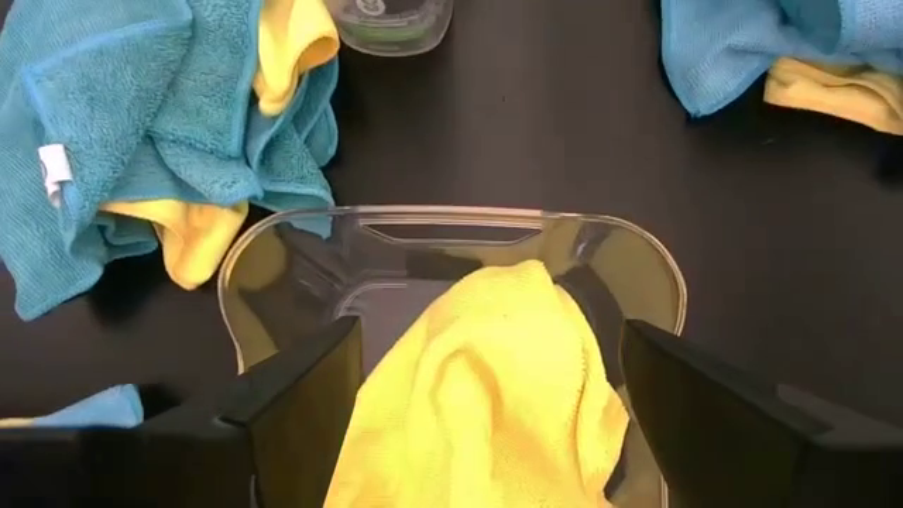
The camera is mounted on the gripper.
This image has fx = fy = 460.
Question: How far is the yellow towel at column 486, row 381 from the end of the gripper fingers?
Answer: 9.0 centimeters

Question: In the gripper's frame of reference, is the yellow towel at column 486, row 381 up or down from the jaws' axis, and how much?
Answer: down 6.0 centimeters

